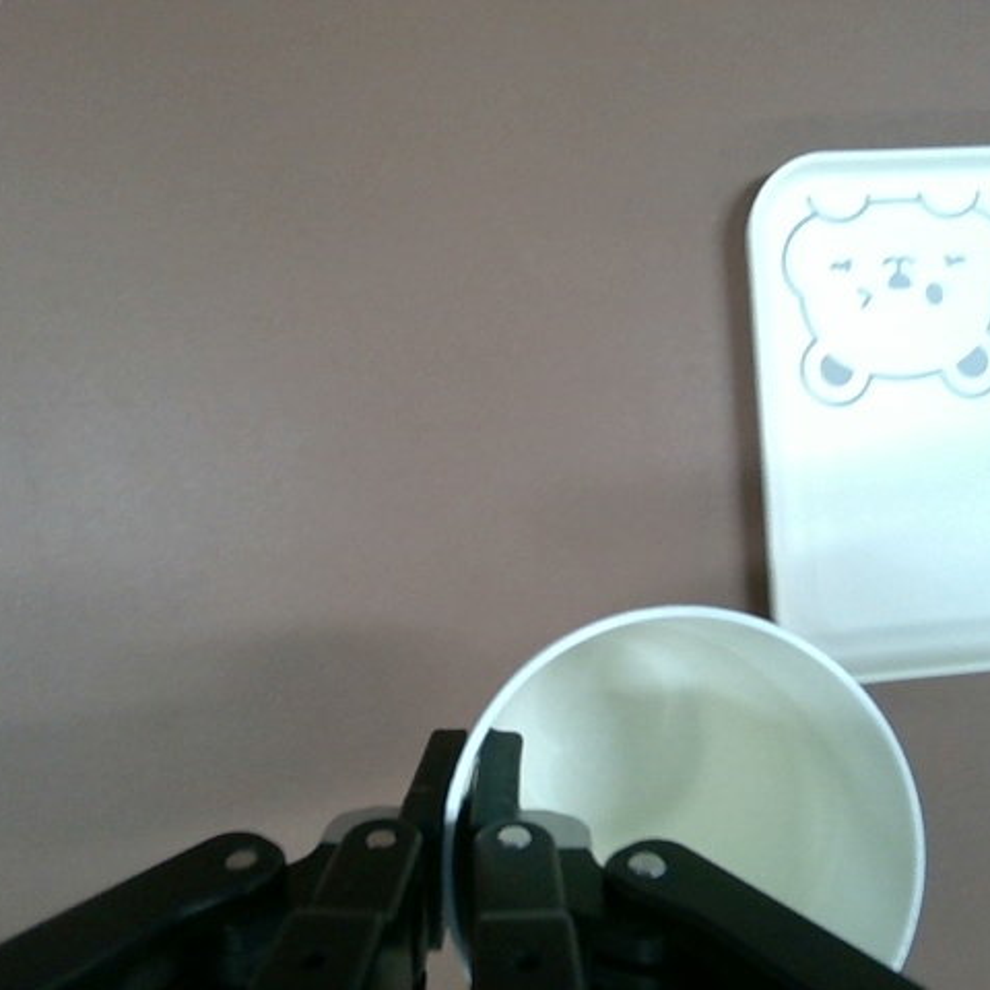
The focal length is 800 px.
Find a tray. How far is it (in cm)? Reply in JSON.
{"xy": [964, 304], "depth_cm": 34.5}
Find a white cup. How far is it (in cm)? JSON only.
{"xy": [694, 727], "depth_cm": 19.9}
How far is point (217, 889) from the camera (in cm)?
10.4
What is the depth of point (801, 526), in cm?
33.9
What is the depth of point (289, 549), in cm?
32.7
